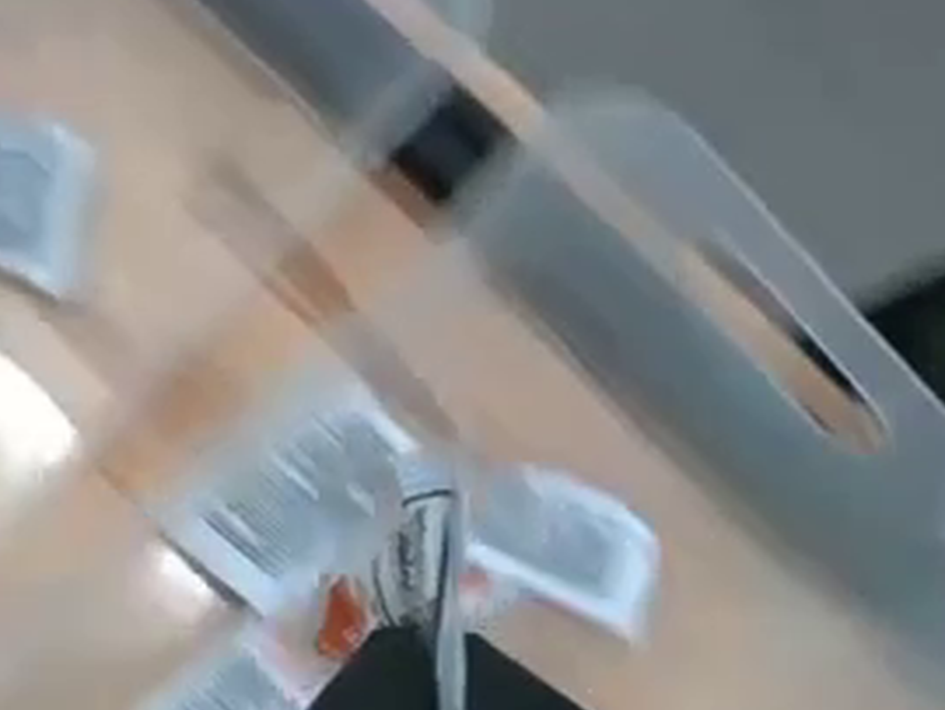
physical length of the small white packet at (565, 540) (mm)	50
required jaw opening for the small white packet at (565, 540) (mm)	30
